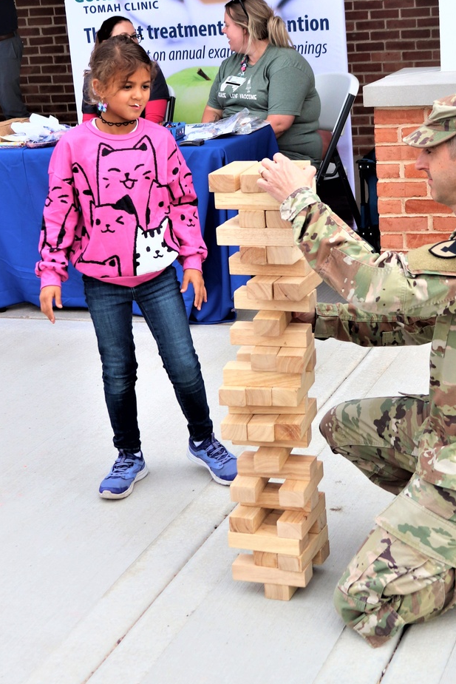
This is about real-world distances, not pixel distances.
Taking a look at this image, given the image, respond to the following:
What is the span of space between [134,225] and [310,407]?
34.0 inches

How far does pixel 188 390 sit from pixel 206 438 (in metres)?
0.19

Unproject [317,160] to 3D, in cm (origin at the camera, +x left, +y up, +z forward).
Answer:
(-48, 97, 581)

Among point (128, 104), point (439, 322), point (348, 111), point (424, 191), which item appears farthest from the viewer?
point (348, 111)

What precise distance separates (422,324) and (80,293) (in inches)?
118

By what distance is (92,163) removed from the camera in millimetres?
3316

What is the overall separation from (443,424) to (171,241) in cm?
123

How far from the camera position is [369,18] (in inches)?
332

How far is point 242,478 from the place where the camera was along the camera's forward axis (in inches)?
115

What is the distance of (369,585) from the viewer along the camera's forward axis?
8.56 feet

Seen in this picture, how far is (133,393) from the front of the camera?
360cm

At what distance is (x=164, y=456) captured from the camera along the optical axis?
152 inches

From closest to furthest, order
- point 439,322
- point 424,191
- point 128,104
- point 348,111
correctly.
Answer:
1. point 439,322
2. point 128,104
3. point 424,191
4. point 348,111

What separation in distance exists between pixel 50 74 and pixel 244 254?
23.7 feet

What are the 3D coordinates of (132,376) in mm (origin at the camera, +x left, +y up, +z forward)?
(307, -111, 3575)

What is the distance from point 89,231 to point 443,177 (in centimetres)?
125

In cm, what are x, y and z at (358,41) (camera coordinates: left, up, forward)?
(-102, 237, 851)

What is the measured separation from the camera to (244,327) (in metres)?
2.89

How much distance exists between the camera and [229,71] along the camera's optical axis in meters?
5.89

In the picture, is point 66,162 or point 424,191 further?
point 424,191

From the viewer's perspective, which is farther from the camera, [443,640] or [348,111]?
[348,111]

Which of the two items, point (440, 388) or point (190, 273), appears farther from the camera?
point (190, 273)

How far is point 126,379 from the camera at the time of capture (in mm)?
3541
